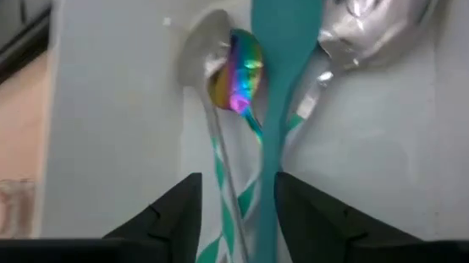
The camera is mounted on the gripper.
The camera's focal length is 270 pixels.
The side-to-side move that centers the gripper on the teal spoon located at x=283, y=83 is 0.022 metres right.
To bring the tool in line with the metal spoon located at x=209, y=58, nudge it left.
Projected onto the approach axis, the distance from the fingertips to the teal spoon located at x=283, y=83 comes to 0.028 metres.
In the tool frame, the up-or-down offset from the tool line to the metal spoon located at x=209, y=58 is 0.044 metres up.
Relative to the camera, the metal spoon located at x=209, y=58 sits at a depth of 0.136 metres.
